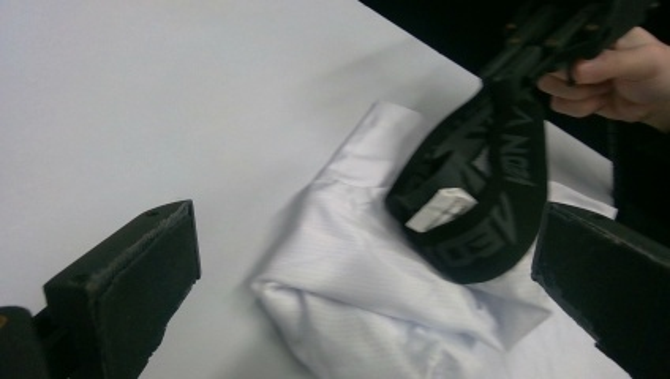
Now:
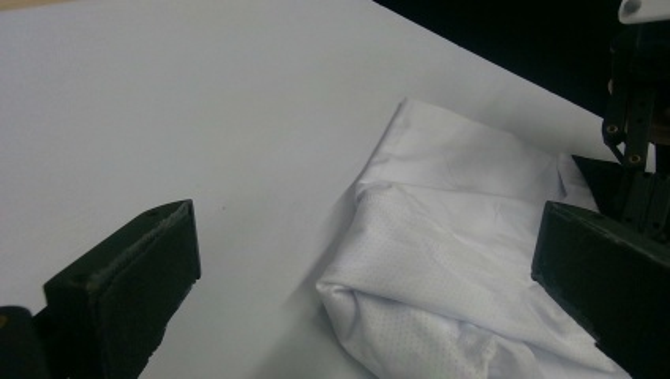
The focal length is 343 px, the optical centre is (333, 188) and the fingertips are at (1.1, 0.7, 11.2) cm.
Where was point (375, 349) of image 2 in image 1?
[321, 352]
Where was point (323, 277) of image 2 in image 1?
[260, 274]
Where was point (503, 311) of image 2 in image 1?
[446, 311]
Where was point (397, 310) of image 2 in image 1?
[338, 309]
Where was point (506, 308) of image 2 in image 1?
[449, 307]
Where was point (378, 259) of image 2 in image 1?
[321, 258]
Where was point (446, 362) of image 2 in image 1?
[388, 366]
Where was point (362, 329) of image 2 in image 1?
[304, 330]
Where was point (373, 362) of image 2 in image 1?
[319, 365]
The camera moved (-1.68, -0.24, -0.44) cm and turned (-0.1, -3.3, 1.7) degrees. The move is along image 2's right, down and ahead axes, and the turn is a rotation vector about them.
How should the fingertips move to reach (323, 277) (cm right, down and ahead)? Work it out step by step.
Match in image 1: (260, 274)
Lens distortion: small
Without the rotation = (260, 274) rotated by (0.1, 3.3, -1.7) degrees = (283, 274)
Disparity in x = 283 - 323 = -40 px
Pixels from centre = 283 - 333 = -50 px
Depth = (focal length * move right - pixels from centre * move ahead) / disparity = (343 * (-1.68) - (-50) * (-0.44)) / (-40) = (-576.24 - 22) / (-40) = -598.24 / (-40) = 15.0 cm
Right of the camera = (x - centre x) * depth / focal length = (323 - 333) * 15.0 / 343 = -0.4 cm
Down from the camera = (y - centre y) * depth / focal length = (277 - 188) * 15.0 / 343 = 3.9 cm
From the fingertips = (right, down, depth) - fingertips = (-0.4, 3.9, 15.0) - (1.1, 0.7, 11.2) = (-1.5, 3.2, 3.8) cm
Between the fingers? no
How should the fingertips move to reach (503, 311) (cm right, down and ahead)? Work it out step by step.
Match in image 1: (446, 311)
Lens distortion: small
Without the rotation = (446, 311) rotated by (0.1, 3.3, -1.7) degrees = (472, 309)
Disparity in x = 472 - 503 = -31 px
Pixels from centre = 472 - 333 = 139 px
Depth = (focal length * move right - pixels from centre * move ahead) / disparity = (343 * (-1.68) - 139 * (-0.44)) / (-31) = (-576.24 - (-61.16)) / (-31) = -515.08 / (-31) = 16.6 cm
Right of the camera = (x - centre x) * depth / focal length = (503 - 333) * 16.6 / 343 = 8.2 cm
Down from the camera = (y - centre y) * depth / focal length = (311 - 188) * 16.6 / 343 = 6.0 cm
From the fingertips = (right, down, depth) - fingertips = (8.2, 6.0, 16.6) - (1.1, 0.7, 11.2) = (7.1, 5.3, 5.4) cm
Between the fingers? no
